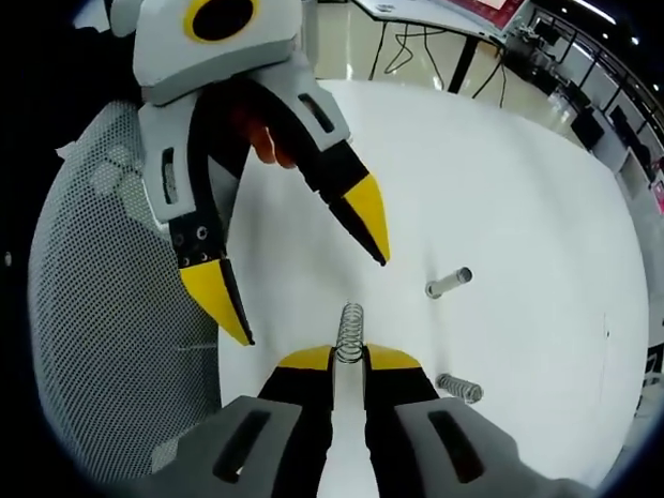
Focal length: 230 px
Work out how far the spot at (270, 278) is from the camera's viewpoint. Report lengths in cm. The spot at (270, 278) sits about 20.0cm away.
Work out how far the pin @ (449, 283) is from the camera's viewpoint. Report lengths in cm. The pin @ (449, 283) sits about 15.4cm away.
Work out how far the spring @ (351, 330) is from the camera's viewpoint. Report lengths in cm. The spring @ (351, 330) sits about 14.2cm away.
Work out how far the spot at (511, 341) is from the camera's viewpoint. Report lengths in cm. The spot at (511, 341) sits about 16.6cm away.
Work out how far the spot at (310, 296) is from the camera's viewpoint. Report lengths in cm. The spot at (310, 296) sits about 19.4cm away.
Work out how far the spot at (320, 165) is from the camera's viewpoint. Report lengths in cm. The spot at (320, 165) sits about 10.6cm away.
